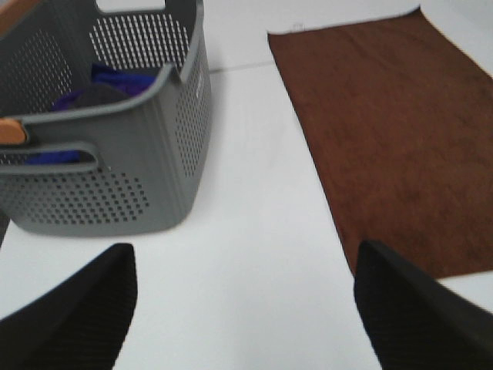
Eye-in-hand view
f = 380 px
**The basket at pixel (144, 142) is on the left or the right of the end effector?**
That's left.

